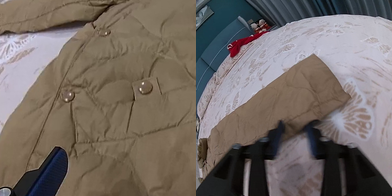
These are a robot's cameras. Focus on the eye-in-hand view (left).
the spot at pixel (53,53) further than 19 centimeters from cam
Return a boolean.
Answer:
True
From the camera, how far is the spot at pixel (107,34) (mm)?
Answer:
242
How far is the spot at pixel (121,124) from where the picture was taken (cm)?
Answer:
17.4
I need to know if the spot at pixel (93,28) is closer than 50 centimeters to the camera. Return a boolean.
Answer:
True
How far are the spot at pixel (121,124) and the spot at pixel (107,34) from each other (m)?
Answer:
0.120
